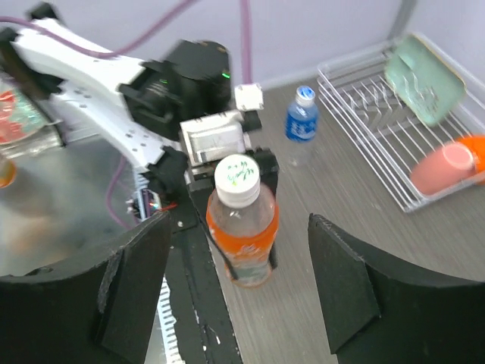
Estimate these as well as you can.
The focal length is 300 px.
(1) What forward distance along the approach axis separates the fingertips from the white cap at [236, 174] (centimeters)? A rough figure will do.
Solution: around 4cm
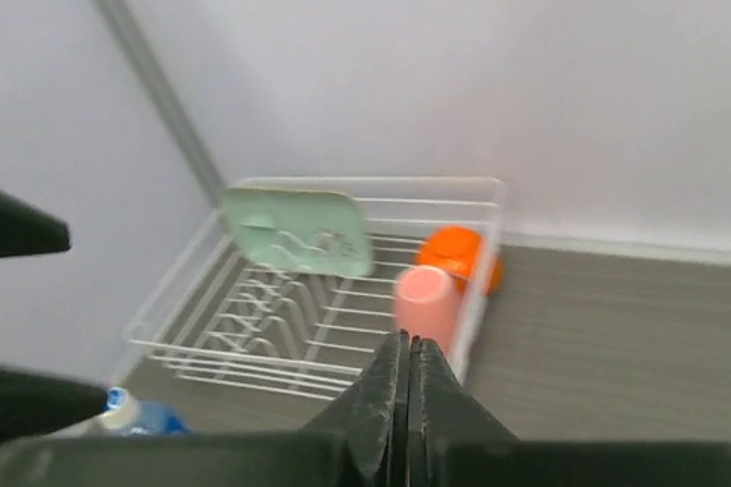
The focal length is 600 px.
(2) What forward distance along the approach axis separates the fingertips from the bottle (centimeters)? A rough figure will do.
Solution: around 15cm
